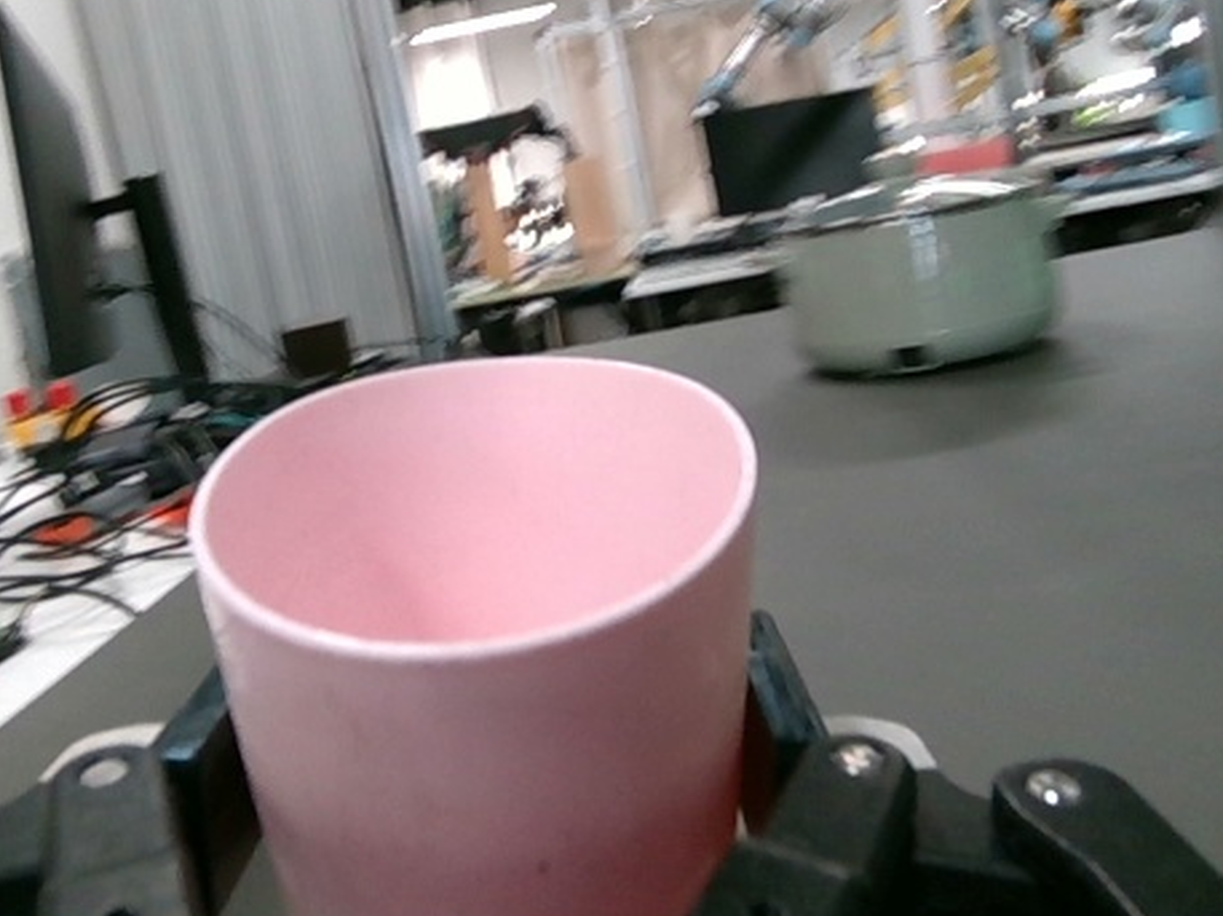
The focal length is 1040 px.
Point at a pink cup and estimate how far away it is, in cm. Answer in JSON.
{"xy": [480, 654], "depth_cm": 9.2}
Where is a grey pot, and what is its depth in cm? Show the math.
Pixel: (921, 271)
Endpoints: (780, 270), (1058, 270)
Span in pixels = 1058 − 780 = 278 px
Actual span ≈ 23.8 cm
Distance = focal length × actual span ÷ span in pixels = 1040 × 23.8 ÷ 278 = 89.0 cm
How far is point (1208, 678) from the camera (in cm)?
34.5
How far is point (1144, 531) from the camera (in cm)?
47.5
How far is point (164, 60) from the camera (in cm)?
273.5
